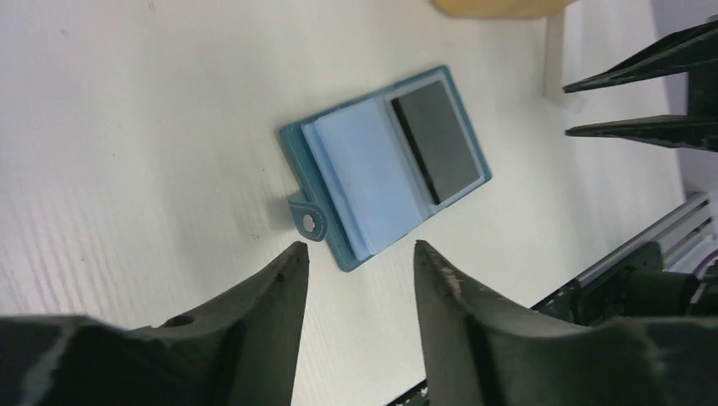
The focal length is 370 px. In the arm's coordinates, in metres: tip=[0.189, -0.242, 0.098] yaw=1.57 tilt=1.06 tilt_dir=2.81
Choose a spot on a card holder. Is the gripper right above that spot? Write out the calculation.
Card holder: at (384, 156)
Spot straight below the gripper: (287, 246)
Error right in the image ≈ 0.064 m
Error up in the image ≈ 0.061 m
Image right, in the arm's axes = (cos(yaw), sin(yaw)) = (cos(1.57), sin(1.57)) = (0.001, 1.000)
Image up, in the arm's axes = (-sin(yaw), cos(yaw)) = (-1.000, 0.001)
Move = error right × image right + error up × image up = 0.064 × (0.001, 1.000) + 0.061 × (-1.000, 0.001) = (-0.061, 0.064) m
Goal = tip + move = (0.189, -0.242) + (-0.061, 0.064) = (0.128, -0.178) m
Distance to move = √((-0.061)² + 0.064²) = 0.088 m
Lined up (within 0.02 m)? 0.088 ≥ 0.02, so no
